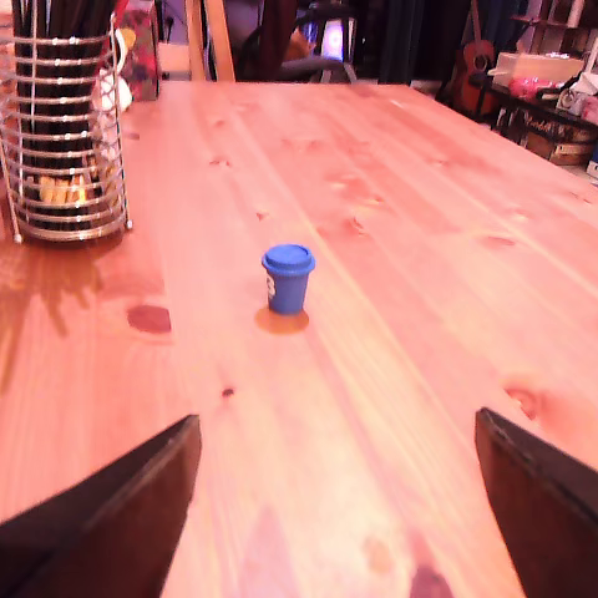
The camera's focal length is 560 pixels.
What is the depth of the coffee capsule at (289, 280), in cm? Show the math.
True size ≈ 5.0 cm
Edges: (289, 243), (289, 315)
Size in pixels = 315 - 243 = 72 px
Distance = focal length × true size / size in pixels = 560 × 5.0 / 72 = 38.9 cm
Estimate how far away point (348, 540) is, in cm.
24.6
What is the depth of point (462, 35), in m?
3.75
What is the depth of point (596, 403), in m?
0.34
